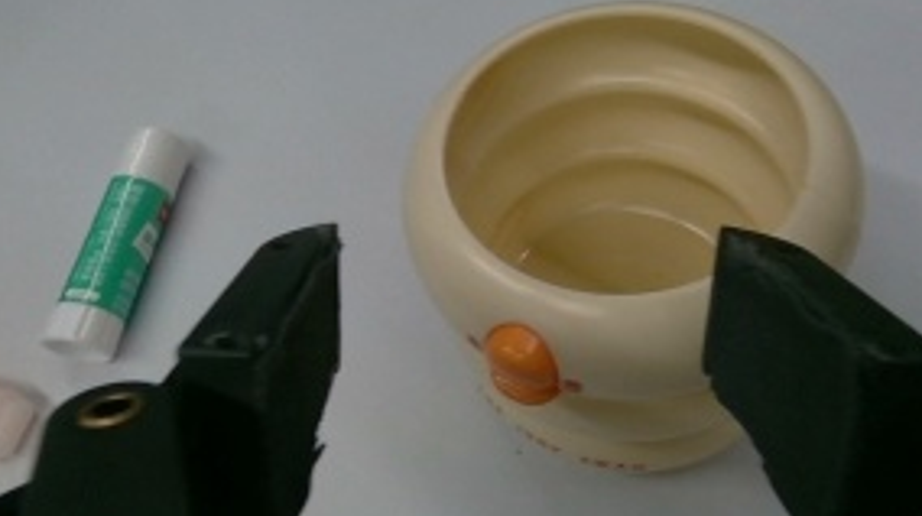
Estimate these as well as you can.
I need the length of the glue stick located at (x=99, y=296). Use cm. 9.6 centimetres
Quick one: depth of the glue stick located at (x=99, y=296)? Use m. 0.259 metres
